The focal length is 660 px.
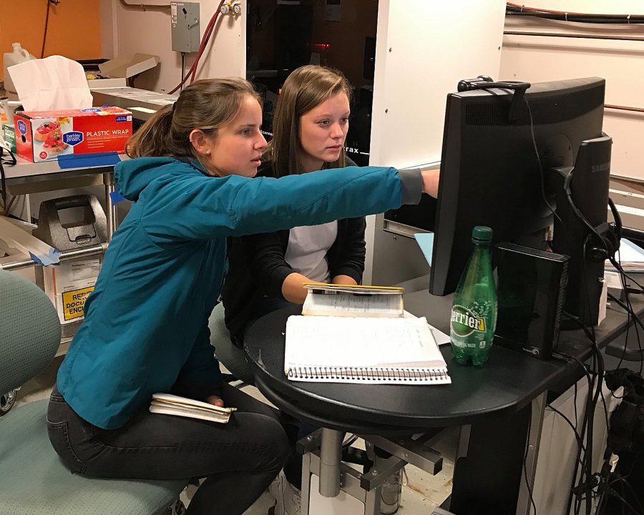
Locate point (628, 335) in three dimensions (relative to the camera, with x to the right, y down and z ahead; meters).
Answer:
(0.64, 0.16, 1.36)

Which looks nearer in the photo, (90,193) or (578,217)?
(578,217)

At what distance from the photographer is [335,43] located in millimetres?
2252

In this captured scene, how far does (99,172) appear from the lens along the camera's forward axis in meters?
2.25

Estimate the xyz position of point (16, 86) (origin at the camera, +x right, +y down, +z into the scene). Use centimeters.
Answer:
(-101, -56, 217)

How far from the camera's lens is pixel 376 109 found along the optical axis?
6.78 feet

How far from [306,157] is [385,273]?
2.24 feet

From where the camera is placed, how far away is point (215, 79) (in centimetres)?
140

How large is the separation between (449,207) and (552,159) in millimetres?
239

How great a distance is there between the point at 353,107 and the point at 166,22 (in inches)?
71.3

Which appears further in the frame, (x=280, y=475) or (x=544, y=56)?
(x=544, y=56)

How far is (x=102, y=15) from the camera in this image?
403cm

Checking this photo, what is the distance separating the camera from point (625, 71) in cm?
225

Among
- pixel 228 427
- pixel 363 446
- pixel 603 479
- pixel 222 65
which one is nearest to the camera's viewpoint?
pixel 228 427

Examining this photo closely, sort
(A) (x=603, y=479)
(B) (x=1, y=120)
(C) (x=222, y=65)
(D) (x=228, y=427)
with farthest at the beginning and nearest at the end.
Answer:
(C) (x=222, y=65) → (B) (x=1, y=120) → (A) (x=603, y=479) → (D) (x=228, y=427)

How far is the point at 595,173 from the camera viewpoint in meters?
1.10

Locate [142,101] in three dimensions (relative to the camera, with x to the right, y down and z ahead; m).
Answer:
(-0.77, -0.67, 2.82)

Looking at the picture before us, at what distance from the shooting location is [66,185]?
238 cm

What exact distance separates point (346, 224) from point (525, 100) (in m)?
0.82

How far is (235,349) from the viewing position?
166cm

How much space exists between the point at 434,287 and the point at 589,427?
46 centimetres

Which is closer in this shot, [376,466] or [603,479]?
[376,466]

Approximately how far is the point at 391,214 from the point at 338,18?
0.69 m
